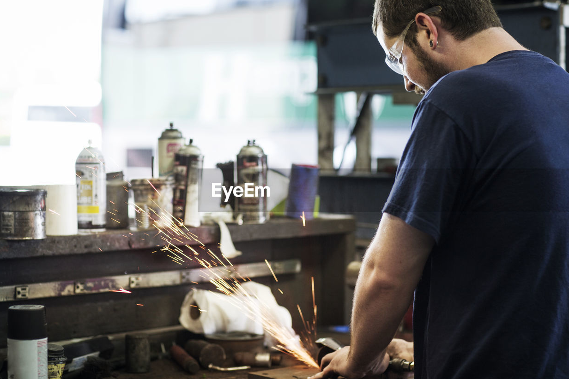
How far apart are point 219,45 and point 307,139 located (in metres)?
1.81

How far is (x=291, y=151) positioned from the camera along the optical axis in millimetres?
8211

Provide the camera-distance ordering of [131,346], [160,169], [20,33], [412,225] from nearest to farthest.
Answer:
[412,225] < [131,346] < [160,169] < [20,33]

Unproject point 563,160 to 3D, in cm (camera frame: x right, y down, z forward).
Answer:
(61, -6, 130)

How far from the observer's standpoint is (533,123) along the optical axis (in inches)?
50.2

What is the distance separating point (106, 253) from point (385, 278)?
4.15ft

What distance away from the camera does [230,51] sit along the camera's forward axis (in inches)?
330

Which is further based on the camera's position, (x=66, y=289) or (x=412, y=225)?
(x=66, y=289)

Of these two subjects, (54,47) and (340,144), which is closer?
(54,47)

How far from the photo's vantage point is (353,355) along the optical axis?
62.6 inches

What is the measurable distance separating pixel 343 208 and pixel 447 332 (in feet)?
8.68

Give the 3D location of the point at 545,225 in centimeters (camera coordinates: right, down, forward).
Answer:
(56, 8, 127)

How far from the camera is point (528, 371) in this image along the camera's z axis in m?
1.29

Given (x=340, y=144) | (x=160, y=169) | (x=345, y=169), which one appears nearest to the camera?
(x=160, y=169)

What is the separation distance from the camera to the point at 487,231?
1298mm

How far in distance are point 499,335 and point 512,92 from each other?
0.53 metres

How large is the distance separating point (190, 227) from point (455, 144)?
138cm

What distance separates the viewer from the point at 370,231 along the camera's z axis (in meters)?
3.80

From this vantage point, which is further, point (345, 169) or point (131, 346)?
point (345, 169)

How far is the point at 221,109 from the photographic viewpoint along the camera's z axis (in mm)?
8332

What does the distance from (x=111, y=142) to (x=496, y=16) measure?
659 centimetres

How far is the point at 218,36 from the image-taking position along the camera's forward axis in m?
8.32

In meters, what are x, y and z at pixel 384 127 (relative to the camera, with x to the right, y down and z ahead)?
(1.15, -0.71, 6.85)
